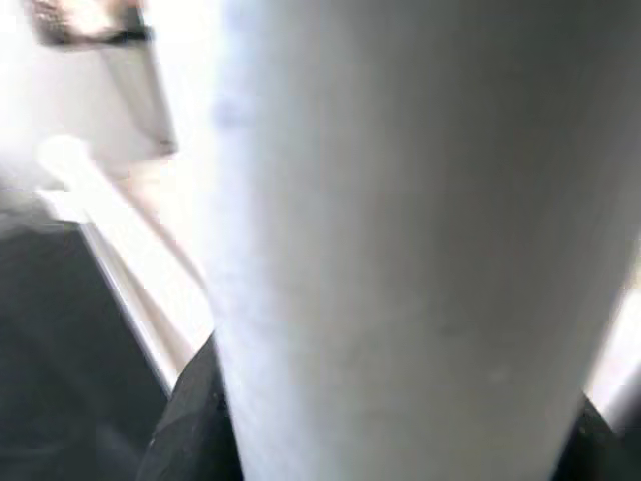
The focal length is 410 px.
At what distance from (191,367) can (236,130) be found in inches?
1.81

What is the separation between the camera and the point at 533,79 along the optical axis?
4.2cm

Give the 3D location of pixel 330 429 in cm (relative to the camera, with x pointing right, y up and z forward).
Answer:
(0.1, -2.9, 6.0)

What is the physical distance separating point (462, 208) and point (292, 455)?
4.6cm

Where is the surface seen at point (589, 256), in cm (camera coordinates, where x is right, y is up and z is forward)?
(4.1, -0.3, 6.2)

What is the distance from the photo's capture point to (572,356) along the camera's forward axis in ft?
0.22

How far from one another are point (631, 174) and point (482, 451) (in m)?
0.05

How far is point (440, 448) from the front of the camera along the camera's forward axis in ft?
0.20

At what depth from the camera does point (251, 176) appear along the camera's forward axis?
52 mm

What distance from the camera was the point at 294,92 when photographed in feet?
0.15

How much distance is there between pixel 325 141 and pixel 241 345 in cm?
3.5

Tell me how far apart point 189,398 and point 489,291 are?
0.165 ft

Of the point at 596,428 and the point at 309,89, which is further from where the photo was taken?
the point at 596,428

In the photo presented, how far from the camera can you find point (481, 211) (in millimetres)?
47

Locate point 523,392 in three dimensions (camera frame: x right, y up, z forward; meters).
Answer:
(0.031, -0.024, 0.061)

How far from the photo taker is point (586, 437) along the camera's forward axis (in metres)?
0.07

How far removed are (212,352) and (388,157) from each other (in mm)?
51

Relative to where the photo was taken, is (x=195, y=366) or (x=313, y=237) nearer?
(x=313, y=237)

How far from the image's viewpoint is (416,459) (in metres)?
0.06

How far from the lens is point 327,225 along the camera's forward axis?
49 millimetres

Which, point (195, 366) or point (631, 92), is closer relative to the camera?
point (631, 92)
